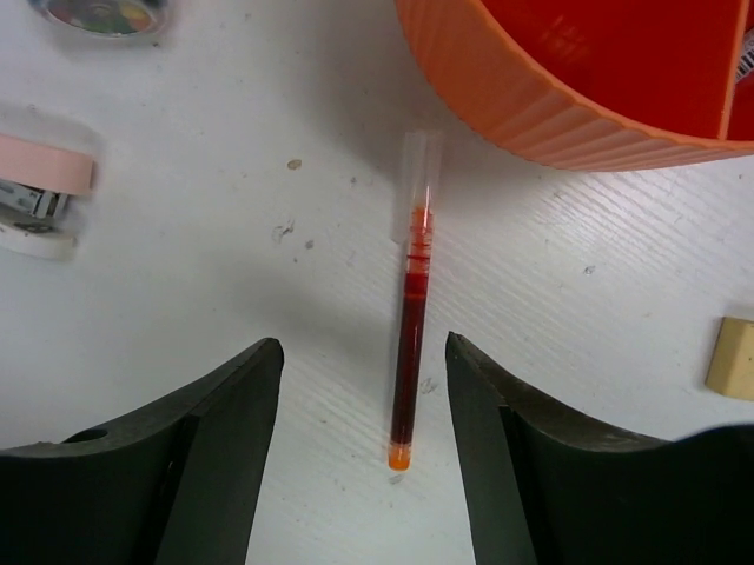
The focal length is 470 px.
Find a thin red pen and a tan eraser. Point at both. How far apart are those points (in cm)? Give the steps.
Thin red pen: pixel (412, 343), depth ≈ 18.8 cm
Tan eraser: pixel (732, 357), depth ≈ 19.1 cm
Offset across the image ≈ 13.3 cm
Depth offset = 19.1 − 18.8 = 0.3 cm
Straight-line distance = √(offset across the image² + depth offset²) = √(13.3² + 0.3²) = 13.3 cm
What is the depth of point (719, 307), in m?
0.193
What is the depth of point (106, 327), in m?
0.190
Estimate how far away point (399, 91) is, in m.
0.177
